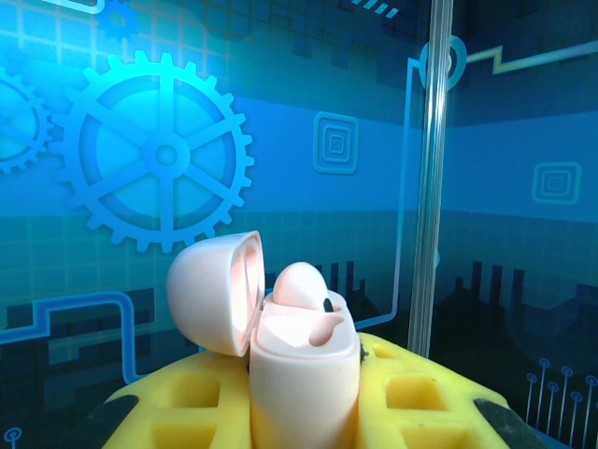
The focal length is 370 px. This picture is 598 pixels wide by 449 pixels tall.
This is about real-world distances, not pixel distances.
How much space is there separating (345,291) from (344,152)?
291 mm

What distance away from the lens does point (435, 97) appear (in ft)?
2.751

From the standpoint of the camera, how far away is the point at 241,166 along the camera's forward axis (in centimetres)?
61.3

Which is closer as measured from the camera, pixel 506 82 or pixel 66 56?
pixel 66 56

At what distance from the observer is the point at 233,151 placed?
23.73 inches

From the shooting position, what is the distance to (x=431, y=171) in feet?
2.815

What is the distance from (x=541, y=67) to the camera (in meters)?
0.679

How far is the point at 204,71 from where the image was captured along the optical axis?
1.838 feet

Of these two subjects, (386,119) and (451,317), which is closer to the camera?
(386,119)

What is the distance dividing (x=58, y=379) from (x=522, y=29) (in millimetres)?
988

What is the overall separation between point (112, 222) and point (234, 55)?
0.322m

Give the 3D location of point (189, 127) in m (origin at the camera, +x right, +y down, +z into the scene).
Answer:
(-0.169, -0.148, 0.557)

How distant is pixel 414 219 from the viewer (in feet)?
2.884

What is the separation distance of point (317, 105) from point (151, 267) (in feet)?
1.353

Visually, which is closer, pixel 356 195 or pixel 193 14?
pixel 193 14

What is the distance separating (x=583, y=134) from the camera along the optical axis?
63.0 centimetres

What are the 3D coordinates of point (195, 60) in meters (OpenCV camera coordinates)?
(-0.157, -0.249, 0.551)
